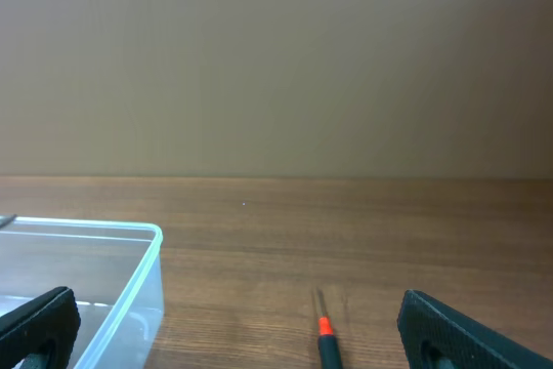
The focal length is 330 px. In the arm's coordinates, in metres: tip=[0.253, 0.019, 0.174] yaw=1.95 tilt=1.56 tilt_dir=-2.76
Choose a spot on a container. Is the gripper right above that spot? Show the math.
Container: pixel (93, 256)
Going straight down, the gripper lands: below the picture
Gap right in the picture ~ -0.157 m
Gap up in the picture ~ 0.206 m
Picture right, in the arm's axes = (cos(yaw), sin(yaw)) = (cos(1.95), sin(1.95)) = (-0.370, 0.929)
Picture up, in the arm's axes = (-sin(yaw), cos(yaw)) = (-0.929, -0.370)
Move = gap right * picture right + gap up * picture up = -0.157 * (-0.370, 0.929) + 0.206 * (-0.929, -0.370) = (-0.133, -0.222) m
Goal = tip + move = (0.253, 0.019) + (-0.133, -0.222) = (0.120, -0.203) m
Distance to move = sqrt((-0.133)**2 + (-0.222)**2) = 0.259 m
Lined up (within 0.02 m)? 0.259 >= 0.02, so no
